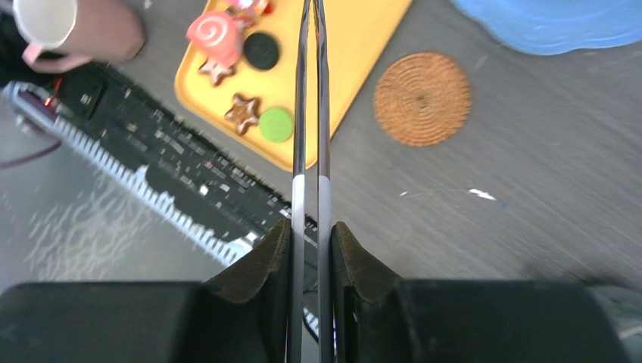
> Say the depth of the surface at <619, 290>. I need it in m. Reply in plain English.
I'd say 0.334 m.
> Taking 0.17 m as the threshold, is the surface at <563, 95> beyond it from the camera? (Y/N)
Y.
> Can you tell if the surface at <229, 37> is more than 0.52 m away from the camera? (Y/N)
N.
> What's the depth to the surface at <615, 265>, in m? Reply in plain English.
I'd say 0.364 m.
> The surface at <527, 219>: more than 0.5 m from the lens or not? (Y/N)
N.
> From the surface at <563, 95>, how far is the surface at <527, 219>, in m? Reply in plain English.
About 0.141 m apart.
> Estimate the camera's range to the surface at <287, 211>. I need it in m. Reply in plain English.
Approximately 0.441 m.
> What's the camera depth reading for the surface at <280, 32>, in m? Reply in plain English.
0.401 m from the camera.
